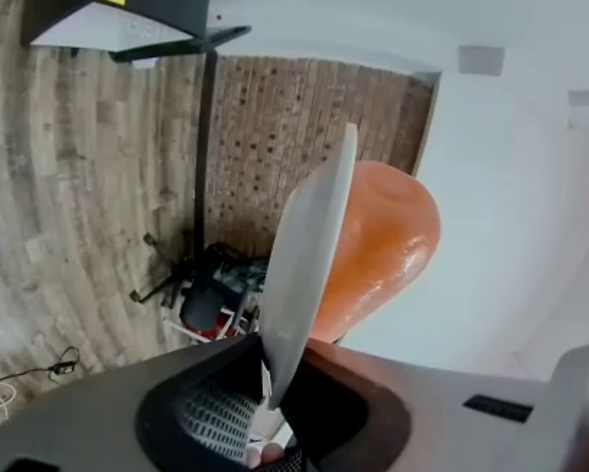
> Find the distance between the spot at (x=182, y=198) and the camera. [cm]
About 142 cm.
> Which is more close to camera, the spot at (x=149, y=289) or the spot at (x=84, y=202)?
The spot at (x=84, y=202).
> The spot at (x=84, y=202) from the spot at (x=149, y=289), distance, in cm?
About 80 cm.
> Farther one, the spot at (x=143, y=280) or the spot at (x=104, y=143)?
The spot at (x=143, y=280).
